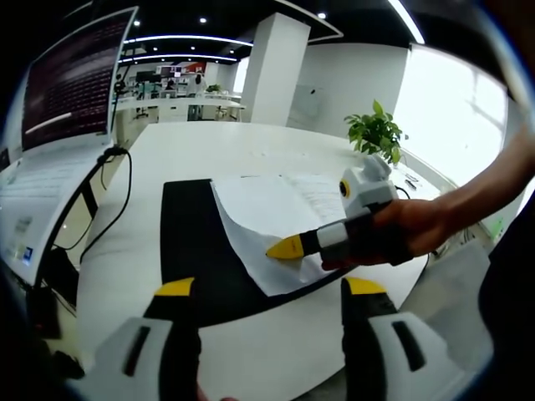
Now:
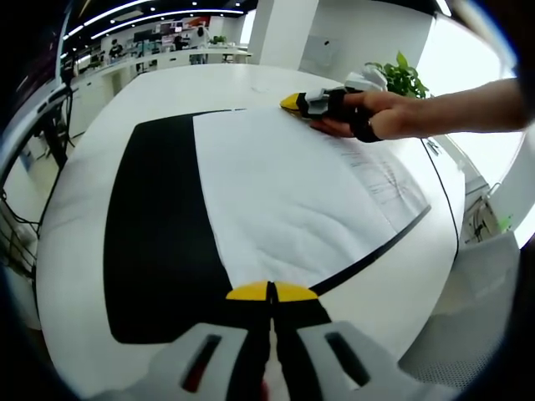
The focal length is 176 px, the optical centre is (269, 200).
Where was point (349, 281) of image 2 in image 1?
[323, 288]
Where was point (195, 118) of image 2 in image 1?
[211, 183]
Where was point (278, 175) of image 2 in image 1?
[275, 228]
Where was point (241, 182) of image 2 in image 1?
[252, 233]
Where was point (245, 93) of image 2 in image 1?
[245, 160]
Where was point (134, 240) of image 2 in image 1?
[187, 266]
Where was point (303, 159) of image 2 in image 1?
[291, 217]
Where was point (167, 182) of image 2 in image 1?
[204, 232]
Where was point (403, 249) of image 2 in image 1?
[365, 269]
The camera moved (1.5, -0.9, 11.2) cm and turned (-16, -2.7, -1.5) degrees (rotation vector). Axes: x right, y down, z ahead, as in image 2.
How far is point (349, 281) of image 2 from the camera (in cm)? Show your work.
Match in image 1: (323, 288)
Lens distortion: too large to triangulate
Estimated depth ≈ 13.3 cm
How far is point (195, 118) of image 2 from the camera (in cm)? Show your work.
Match in image 1: (211, 183)
Lens distortion: too large to triangulate
Estimated depth ≈ 25.8 cm
